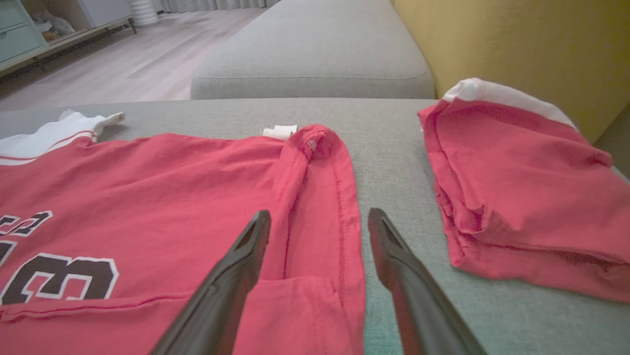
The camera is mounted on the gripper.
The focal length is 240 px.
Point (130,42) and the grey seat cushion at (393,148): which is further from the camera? point (130,42)
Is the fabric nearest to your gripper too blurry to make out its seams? No, the seams are visible.
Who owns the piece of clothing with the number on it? Can't tell from the photo.
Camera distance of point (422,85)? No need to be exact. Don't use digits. nineteen inches
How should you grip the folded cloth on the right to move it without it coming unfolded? Pinch all its layers together and lift slowly.
